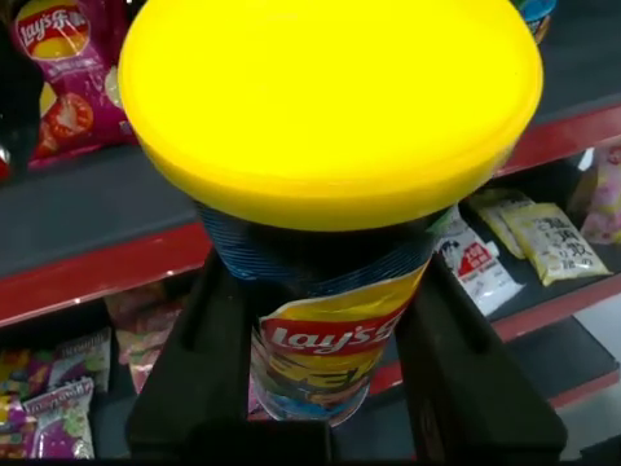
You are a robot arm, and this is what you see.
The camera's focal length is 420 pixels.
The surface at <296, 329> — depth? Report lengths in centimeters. 8.2 cm
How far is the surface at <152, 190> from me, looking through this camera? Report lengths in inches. 15.4 in
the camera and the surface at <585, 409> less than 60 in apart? yes
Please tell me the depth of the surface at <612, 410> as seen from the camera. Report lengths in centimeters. 116.8 cm
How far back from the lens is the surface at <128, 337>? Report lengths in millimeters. 745 mm
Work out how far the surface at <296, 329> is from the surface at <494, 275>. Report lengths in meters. 0.798 m
